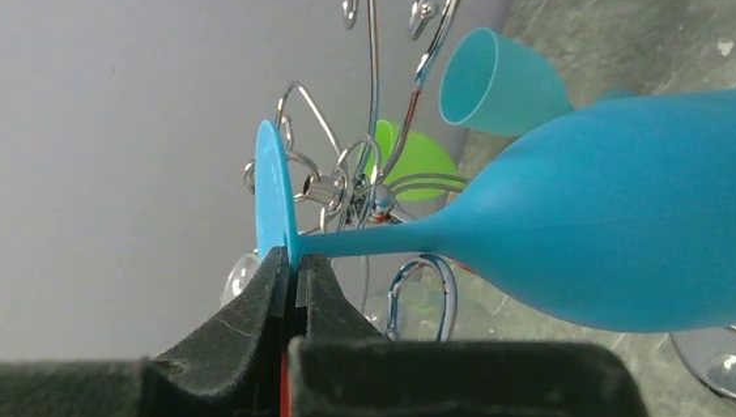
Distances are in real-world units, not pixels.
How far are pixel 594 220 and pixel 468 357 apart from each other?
137mm

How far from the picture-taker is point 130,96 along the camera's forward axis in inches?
24.87

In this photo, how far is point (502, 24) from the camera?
789 millimetres

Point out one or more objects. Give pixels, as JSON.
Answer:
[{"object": "blue wine glass", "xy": [675, 208]}]

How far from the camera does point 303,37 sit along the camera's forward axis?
27.17 inches

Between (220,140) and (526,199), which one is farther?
(220,140)

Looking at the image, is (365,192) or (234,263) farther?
(234,263)

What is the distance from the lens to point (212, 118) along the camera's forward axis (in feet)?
2.21

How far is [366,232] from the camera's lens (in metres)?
0.16

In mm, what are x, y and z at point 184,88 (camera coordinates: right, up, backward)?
(-217, 142, -652)

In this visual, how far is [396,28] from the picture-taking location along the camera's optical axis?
732mm

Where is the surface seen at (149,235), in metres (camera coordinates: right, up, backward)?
(-0.269, -0.034, -0.678)

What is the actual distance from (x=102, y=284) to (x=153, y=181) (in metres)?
0.14

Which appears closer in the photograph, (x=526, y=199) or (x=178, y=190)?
(x=526, y=199)

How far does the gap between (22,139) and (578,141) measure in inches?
24.53

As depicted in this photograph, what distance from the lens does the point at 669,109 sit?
0.567 feet

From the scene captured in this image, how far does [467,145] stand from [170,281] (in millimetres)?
427

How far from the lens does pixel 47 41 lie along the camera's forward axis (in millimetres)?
586
